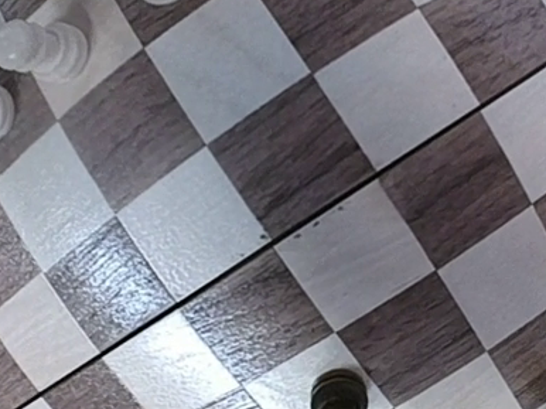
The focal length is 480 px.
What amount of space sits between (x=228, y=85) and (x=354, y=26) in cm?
3.3

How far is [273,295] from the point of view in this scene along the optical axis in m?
0.12

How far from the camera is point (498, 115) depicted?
0.354 ft

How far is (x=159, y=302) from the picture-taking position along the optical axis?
4.90 inches

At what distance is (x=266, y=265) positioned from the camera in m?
0.12

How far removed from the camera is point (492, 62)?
0.11 metres

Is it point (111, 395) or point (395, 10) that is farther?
point (111, 395)

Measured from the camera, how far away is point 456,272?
11.6 cm

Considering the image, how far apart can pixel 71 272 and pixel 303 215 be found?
0.07 m

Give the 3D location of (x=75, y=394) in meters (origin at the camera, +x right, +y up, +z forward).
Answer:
(-0.063, -0.058, 0.133)

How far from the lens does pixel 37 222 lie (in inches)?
4.91

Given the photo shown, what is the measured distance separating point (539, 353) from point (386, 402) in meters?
0.05

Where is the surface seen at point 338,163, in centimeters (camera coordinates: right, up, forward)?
(1.6, 1.0, 11.4)

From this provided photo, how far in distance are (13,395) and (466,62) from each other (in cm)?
16.9

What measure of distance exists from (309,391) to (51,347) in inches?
3.05

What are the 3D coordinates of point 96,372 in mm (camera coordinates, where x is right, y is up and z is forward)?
(-53, -49, 131)

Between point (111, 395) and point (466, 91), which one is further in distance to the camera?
point (111, 395)

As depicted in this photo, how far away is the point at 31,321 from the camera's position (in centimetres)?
13.1

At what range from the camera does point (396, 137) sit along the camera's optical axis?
111 mm
